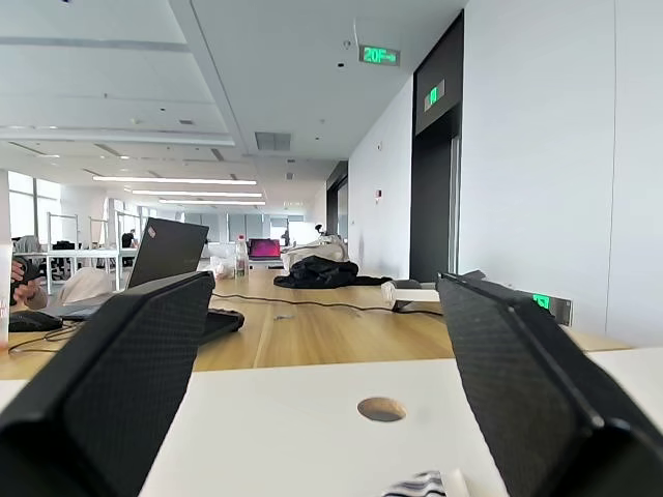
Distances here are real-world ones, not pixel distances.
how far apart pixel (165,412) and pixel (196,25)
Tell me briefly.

Roughly 107.0 inches in a straight line.

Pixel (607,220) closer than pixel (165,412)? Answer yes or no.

no

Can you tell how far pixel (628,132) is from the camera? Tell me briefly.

Roughly 41.9 inches.

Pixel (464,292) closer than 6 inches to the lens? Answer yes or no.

yes

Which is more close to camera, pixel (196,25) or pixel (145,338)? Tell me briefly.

It's pixel (145,338).

